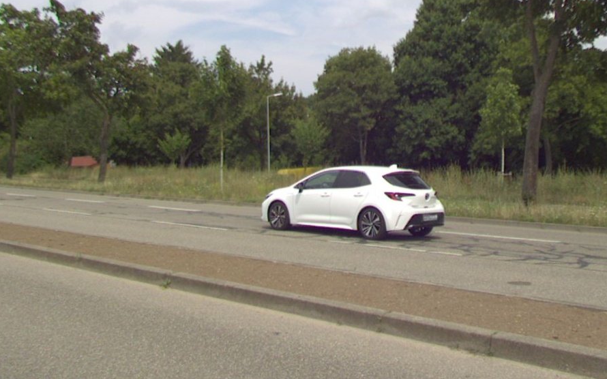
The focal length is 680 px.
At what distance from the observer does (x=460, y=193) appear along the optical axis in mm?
12145

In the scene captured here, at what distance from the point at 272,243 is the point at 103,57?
2493cm

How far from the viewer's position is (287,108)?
56.8m

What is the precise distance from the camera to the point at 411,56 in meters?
48.1

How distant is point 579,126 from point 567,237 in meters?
27.7

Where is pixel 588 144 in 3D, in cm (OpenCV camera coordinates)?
(1663, -255, 3881)

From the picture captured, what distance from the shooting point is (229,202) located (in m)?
26.0

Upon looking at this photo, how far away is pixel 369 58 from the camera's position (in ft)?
157

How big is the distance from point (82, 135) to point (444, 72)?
3505 centimetres

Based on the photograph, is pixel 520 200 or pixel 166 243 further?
pixel 520 200

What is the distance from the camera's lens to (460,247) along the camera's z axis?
1163cm

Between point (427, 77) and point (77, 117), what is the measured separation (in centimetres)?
3124

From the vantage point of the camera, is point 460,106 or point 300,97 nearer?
point 460,106

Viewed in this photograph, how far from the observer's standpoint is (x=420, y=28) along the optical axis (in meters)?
47.5

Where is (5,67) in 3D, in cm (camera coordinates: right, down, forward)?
(-1757, -700, 4071)

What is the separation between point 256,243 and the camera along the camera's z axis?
39.1ft

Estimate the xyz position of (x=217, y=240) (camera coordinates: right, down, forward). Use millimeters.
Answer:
(-1517, 871, 12361)

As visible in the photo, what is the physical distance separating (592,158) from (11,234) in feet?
135

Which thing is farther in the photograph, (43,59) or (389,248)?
(43,59)

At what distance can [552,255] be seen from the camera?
412 inches

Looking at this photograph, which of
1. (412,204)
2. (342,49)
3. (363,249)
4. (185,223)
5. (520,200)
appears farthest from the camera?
(342,49)

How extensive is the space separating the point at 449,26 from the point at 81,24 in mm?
24209

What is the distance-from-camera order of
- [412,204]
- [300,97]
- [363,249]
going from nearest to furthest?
[363,249] < [412,204] < [300,97]
